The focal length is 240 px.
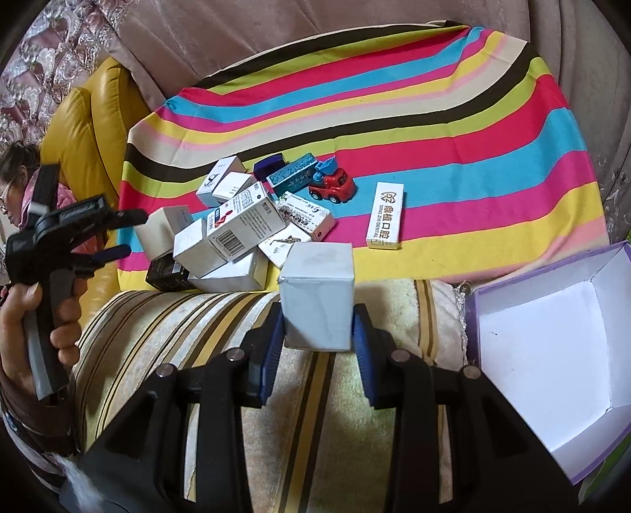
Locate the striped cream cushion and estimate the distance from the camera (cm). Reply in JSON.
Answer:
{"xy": [166, 328], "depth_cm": 18.1}

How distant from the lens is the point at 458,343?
5.65 inches

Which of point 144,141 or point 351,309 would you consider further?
point 144,141

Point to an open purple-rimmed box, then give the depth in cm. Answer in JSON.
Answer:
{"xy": [473, 308], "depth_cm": 16.9}

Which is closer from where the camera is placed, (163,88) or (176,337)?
(176,337)

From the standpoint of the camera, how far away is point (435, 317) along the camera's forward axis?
15.3 cm

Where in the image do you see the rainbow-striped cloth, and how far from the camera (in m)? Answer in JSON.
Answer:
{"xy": [454, 158], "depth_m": 0.273}

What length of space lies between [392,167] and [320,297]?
24.4cm

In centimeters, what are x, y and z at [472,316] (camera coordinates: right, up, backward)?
(12.7, -5.8, -16.7)

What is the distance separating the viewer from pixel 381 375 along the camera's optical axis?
2.78 inches

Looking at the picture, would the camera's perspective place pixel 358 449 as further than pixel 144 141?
No

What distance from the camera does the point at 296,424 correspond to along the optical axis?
10.0cm

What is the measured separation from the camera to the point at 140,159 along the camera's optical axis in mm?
412

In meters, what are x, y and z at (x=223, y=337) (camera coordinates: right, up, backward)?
(-0.070, -0.068, -0.160)

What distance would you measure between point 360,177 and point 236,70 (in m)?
0.544

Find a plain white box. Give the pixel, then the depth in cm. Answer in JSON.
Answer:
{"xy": [318, 284], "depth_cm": 10.5}

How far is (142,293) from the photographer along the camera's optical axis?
268 mm

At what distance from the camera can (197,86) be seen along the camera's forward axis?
546 mm

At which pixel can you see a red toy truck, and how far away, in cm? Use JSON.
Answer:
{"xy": [333, 186], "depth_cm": 27.0}

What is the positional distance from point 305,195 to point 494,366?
0.306 m

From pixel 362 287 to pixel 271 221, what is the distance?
0.101 meters

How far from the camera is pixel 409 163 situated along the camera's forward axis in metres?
0.290

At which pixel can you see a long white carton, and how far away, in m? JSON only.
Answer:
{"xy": [385, 215], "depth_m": 0.236}
